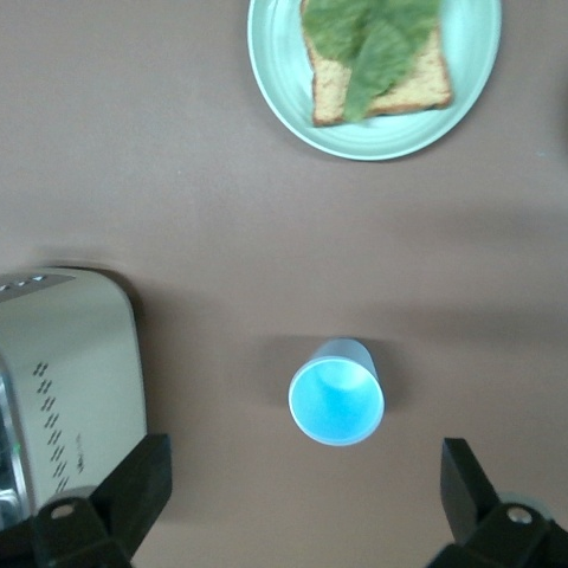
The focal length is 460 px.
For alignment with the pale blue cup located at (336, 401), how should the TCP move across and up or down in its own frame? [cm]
1.0 cm to the right, 7.0 cm down
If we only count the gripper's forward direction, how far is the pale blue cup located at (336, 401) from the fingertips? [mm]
271 mm
